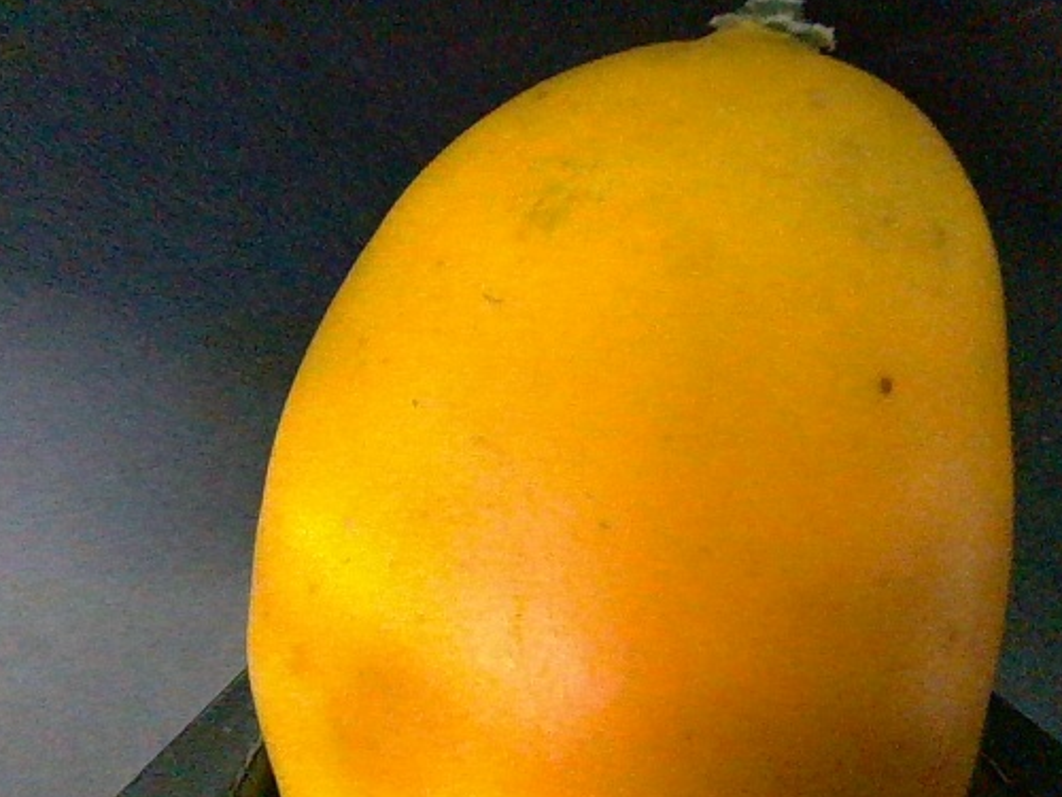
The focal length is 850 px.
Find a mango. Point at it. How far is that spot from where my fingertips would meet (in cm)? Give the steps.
Where the fingertips would meet: pixel (596, 634), depth ≈ 10.0 cm
Mango: pixel (657, 521), depth ≈ 5.9 cm
Ahead = object depth − fingertip depth = 5.9 − 10.0 = -4.1 cm
Right of the fingertips ≈ 0.1 cm
Down from the fingertips ≈ -1.7 cm
Total distance = √(ahead² + right² + down²) = √((-4.1)² + 0.1² + (-1.7)²) = 4.4 cm
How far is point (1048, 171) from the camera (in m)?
0.123
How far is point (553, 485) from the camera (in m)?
0.060
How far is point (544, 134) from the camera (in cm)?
6.9
